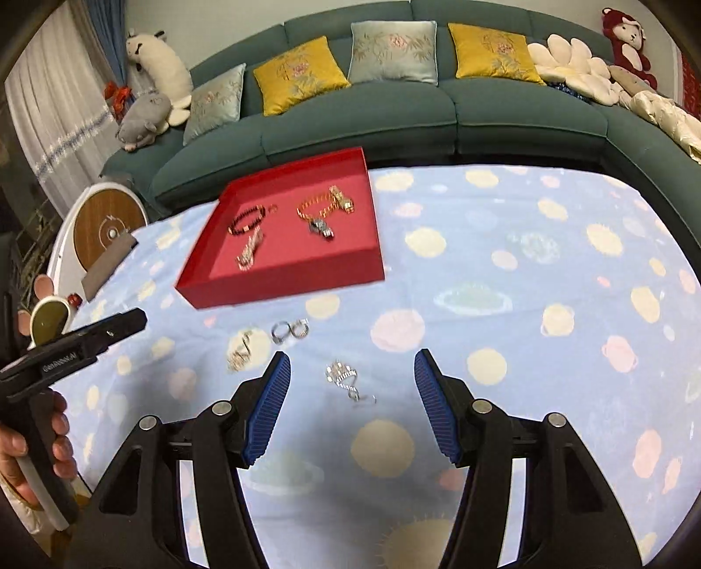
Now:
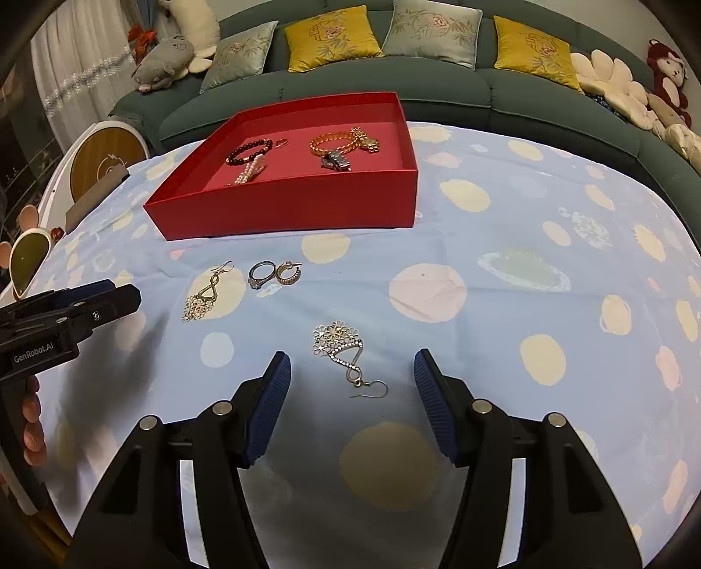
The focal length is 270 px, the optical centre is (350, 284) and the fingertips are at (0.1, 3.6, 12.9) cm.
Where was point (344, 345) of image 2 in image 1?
[345, 375]
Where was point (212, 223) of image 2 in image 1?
[232, 294]
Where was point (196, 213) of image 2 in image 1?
[218, 288]
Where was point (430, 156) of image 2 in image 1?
[396, 208]
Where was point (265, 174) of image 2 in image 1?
[265, 245]
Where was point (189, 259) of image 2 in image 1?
[221, 325]
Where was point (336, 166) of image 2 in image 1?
[321, 233]
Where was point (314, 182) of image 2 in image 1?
[307, 265]
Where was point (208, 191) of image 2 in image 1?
[228, 274]
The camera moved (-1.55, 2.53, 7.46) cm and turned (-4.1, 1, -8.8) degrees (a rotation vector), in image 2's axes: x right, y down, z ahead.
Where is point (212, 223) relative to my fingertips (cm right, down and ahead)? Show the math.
Same point in image 1: (232, 294)
Lens distortion: too large to triangulate
Estimated depth ≈ 20.6 cm
Right of the camera ≈ -11.8 cm
Down from the camera ≈ -5.2 cm
From the fingertips = (right, down, depth) - fingertips = (-11.8, -5.2, 20.6) - (0.1, 3.6, 12.9) = (-11.9, -8.8, 7.7) cm
Would the fingertips close on that exact spot? no
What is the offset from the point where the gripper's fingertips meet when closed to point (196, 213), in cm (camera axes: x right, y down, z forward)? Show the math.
Same point in image 1: (218, 288)
Lens distortion: too large to triangulate
Estimated depth ≈ 19.6 cm
Right of the camera ≈ -13.0 cm
Down from the camera ≈ -6.0 cm
From the fingertips = (right, down, depth) - fingertips = (-13.0, -6.0, 19.6) - (0.1, 3.6, 12.9) = (-13.1, -9.6, 6.7) cm
Would the fingertips close on that exact spot? no
